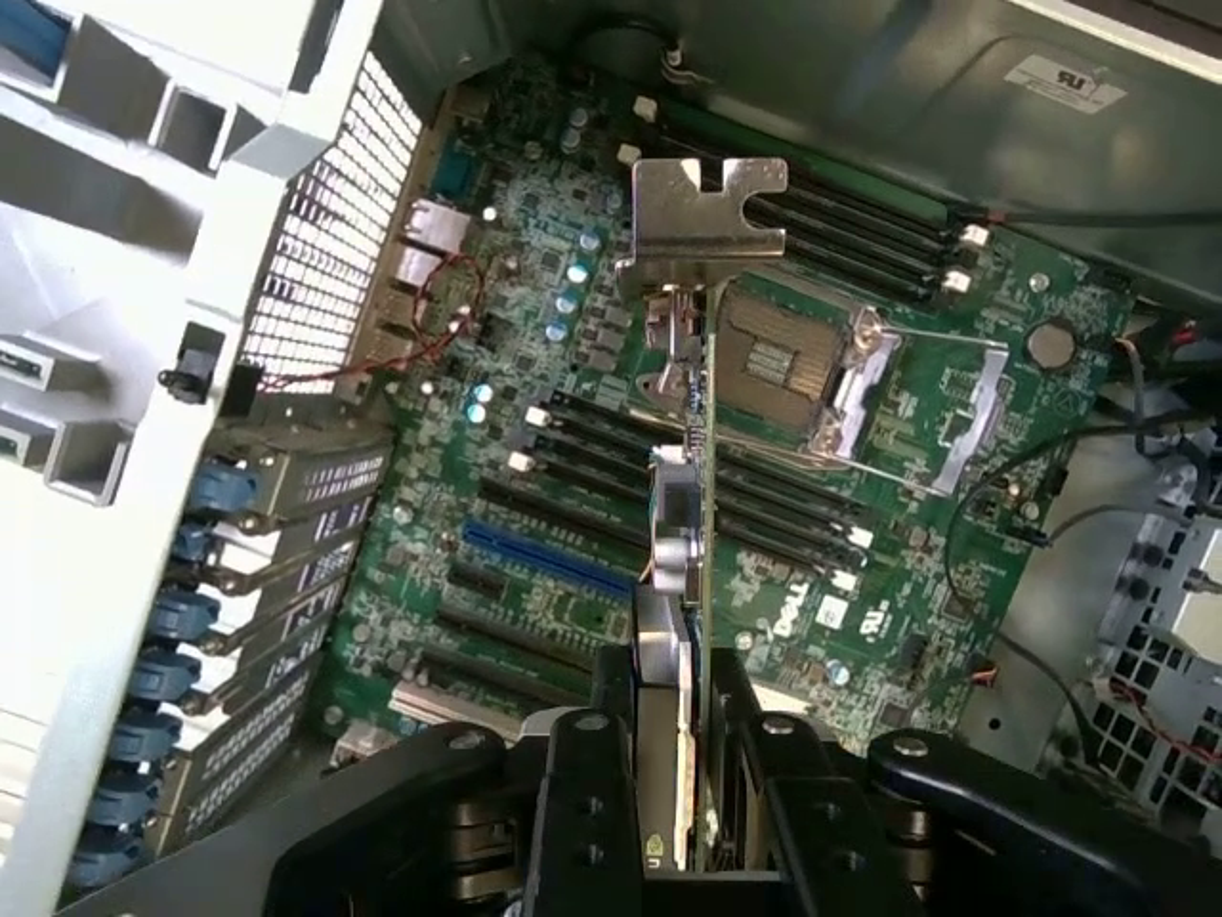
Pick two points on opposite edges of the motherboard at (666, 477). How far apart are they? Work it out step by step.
Actual size: about 29.4 cm
Opposite edges: (386, 373), (1007, 604)
Size in the image = sqrt((1007 - 386)^2 + (604 - 373)^2) = 663 px
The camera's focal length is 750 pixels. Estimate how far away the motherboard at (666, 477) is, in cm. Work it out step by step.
Depth = focal length * actual size / size in the image = 750 * 29.4 / 663 = 33.3 cm
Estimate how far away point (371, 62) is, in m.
0.23
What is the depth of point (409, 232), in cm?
29.8
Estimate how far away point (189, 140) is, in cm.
31.2
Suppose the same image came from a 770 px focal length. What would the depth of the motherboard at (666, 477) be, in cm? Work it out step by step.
Depth = focal length * actual size / size in the image = 770 * 29.4 / 663 = 34.1 cm
